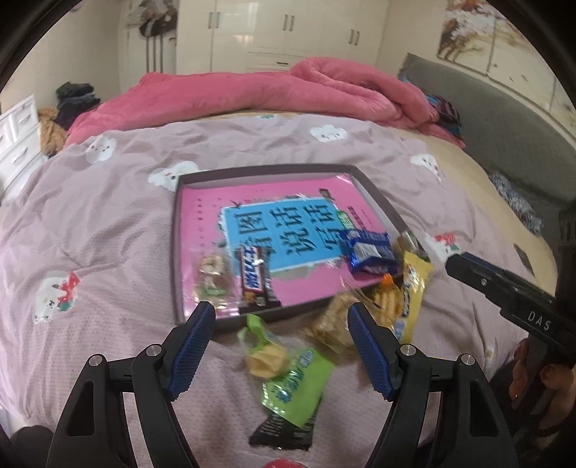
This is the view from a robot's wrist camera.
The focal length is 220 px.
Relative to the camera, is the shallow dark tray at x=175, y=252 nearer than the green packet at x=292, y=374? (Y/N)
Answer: N
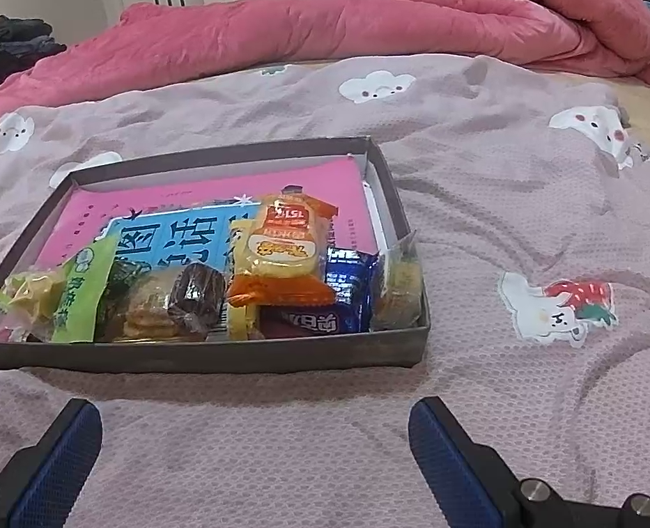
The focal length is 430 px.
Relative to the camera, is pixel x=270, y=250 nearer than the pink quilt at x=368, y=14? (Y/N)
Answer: Y
